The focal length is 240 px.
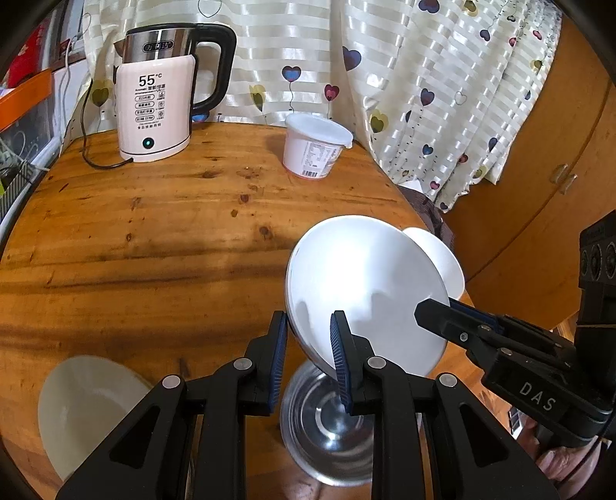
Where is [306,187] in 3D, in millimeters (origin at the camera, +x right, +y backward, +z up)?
(1, -380, 117)

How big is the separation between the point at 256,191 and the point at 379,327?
0.263m

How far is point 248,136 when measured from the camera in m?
0.442

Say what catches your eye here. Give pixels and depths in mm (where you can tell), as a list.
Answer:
- steel bowl (327, 415): 180 mm
- cream bowl (89, 404)
- large white plate (362, 285): 171 mm
- tabletop (154, 239): 236 mm

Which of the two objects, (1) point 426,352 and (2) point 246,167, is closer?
(1) point 426,352

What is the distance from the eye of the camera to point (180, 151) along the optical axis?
1.148ft

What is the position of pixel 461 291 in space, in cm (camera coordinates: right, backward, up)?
(19.4, -24.8, -4.2)

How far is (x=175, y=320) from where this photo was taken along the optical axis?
19.4cm

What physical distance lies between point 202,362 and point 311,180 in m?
0.330

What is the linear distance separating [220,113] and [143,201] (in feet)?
1.019

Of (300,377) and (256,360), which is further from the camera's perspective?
(300,377)

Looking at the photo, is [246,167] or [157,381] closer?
[157,381]

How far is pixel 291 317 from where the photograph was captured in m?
0.116

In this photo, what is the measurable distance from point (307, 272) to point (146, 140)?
354mm

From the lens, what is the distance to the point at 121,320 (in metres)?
0.171

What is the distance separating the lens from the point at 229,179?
0.337 meters

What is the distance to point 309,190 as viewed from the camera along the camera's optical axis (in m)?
0.377

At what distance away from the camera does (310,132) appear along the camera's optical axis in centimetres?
32.3
